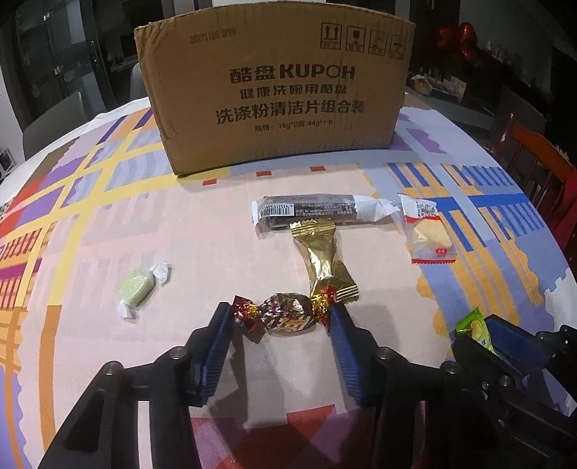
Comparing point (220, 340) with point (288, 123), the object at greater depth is point (288, 123).
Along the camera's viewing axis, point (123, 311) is 0.120 metres out.
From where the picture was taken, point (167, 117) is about 0.157 metres away.
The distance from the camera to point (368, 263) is 0.149 metres.
